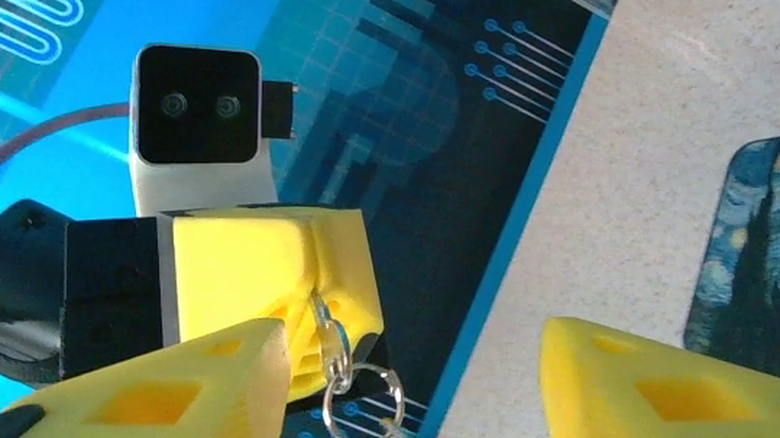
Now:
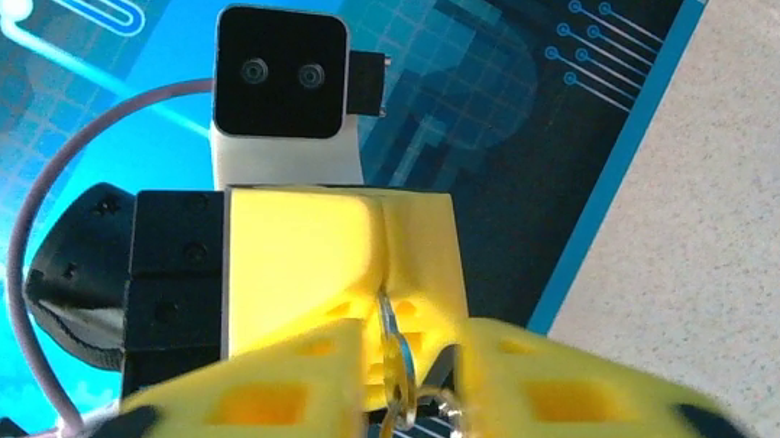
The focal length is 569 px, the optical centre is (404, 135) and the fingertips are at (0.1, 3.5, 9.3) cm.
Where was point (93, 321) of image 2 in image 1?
[10, 335]
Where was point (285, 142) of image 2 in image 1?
[204, 167]
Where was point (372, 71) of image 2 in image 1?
[282, 99]
